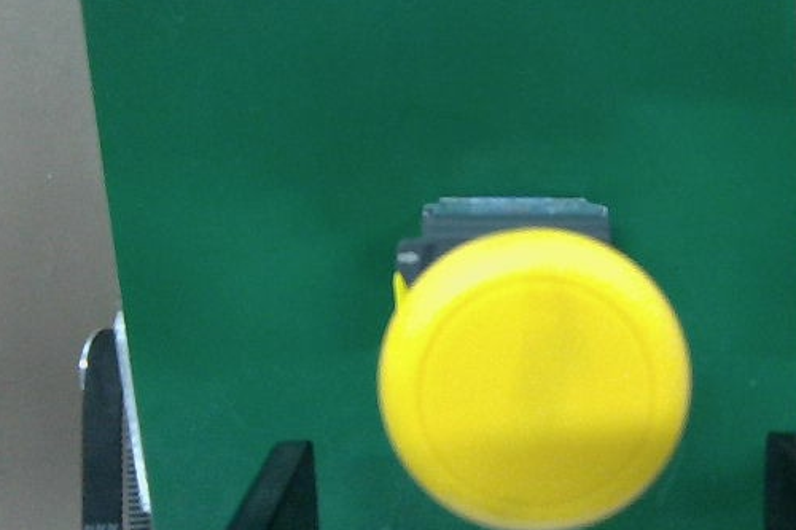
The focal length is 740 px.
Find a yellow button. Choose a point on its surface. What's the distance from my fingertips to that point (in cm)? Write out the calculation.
Where the fingertips would meet: at (535, 452), depth ≈ 16.0 cm
Yellow button: at (534, 379), depth ≈ 13.6 cm
Forward = object depth - fingertip depth = 13.6 - 16.0 = -2.4 cm
Right of the fingertips ≈ -0.2 cm
Down from the fingertips ≈ -2.2 cm
Distance = √(forward² + right² + down²) = √((-2.4)² + (-0.2)² + (-2.2)²) = 3.3 cm
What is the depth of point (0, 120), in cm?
22.5
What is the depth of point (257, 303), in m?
0.16
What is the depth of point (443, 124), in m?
0.16
